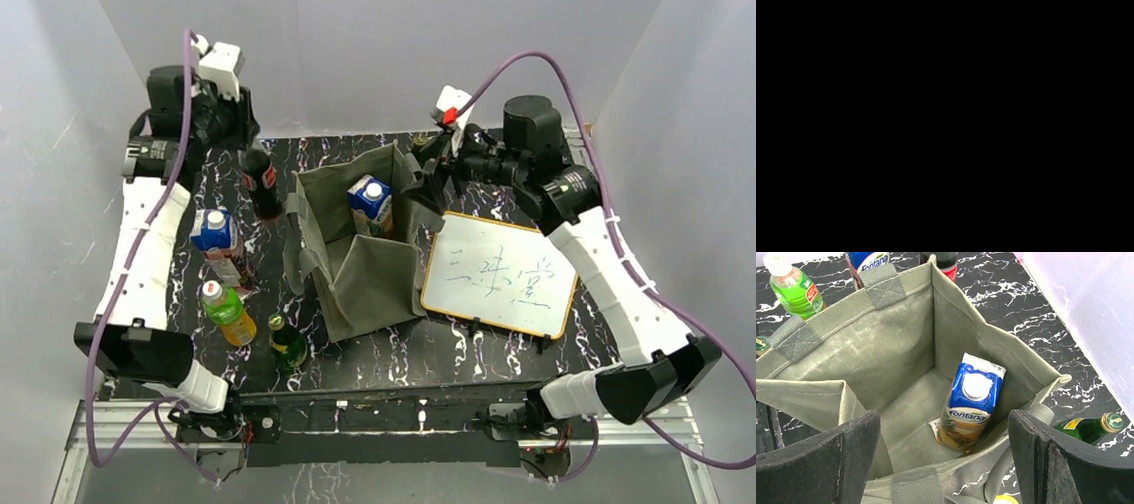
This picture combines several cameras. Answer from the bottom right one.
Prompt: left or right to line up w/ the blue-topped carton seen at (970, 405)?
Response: right

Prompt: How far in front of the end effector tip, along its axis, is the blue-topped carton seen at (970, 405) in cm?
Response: 9.3

